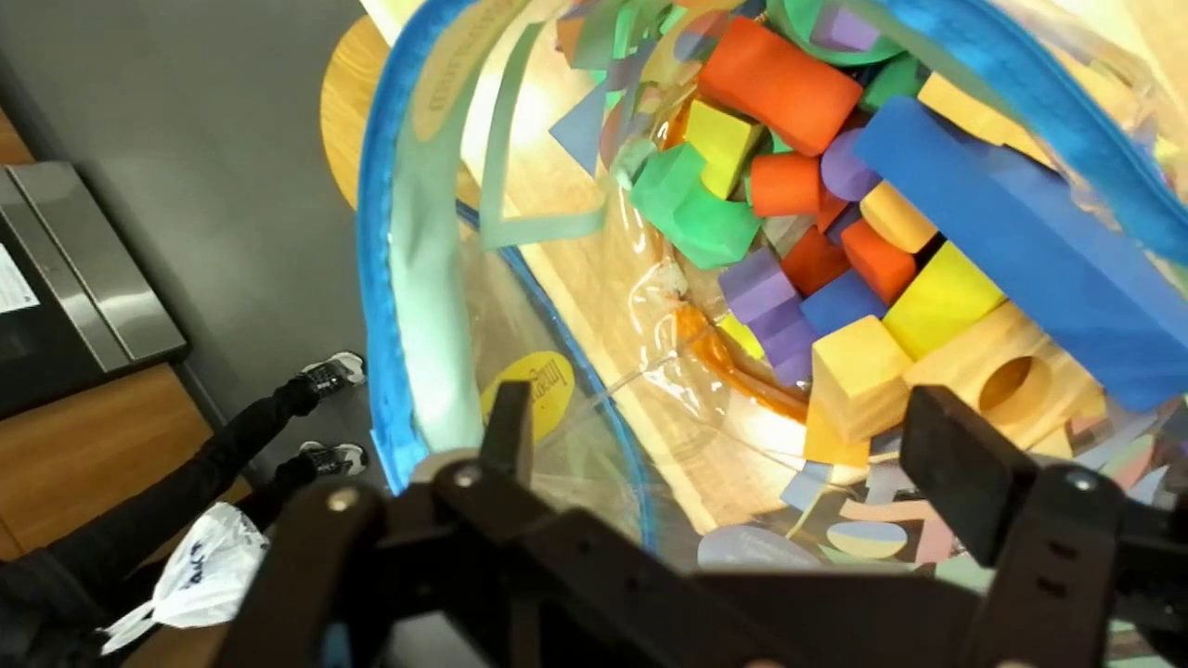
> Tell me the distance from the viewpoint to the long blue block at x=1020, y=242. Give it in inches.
11.3 in.
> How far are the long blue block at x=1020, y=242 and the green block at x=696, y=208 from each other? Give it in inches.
7.5 in.
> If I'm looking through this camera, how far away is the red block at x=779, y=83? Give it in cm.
34.4 cm.
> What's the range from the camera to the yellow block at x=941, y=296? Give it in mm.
337 mm.
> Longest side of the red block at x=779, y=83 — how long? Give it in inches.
3.0 in.
